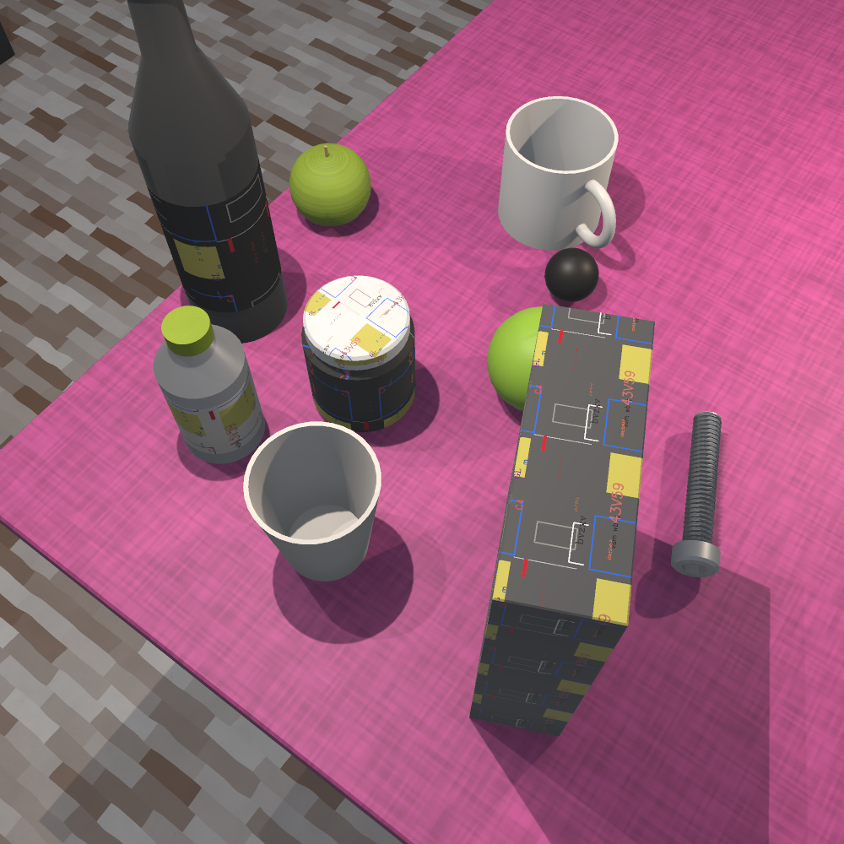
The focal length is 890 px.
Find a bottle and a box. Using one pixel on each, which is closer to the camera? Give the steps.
Bottle: at (208, 386), depth ≈ 56.9 cm
Box: at (567, 521), depth ≈ 38.6 cm
Compare the depths: 38.6 < 56.9
Answer: box
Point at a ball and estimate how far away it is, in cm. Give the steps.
Pixel: (571, 274)
Opposite edges: (544, 275), (598, 275)
Apparent size = 598 - 544 = 54 px
Real size ≈ 4.2 cm
Depth = focal length · real size / apparent size = 890 · 4.2 / 54 = 69.2 cm
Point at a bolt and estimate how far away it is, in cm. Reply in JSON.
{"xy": [700, 501], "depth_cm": 60.5}
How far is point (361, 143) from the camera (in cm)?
81.7
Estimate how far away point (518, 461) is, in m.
0.402
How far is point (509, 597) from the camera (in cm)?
36.9
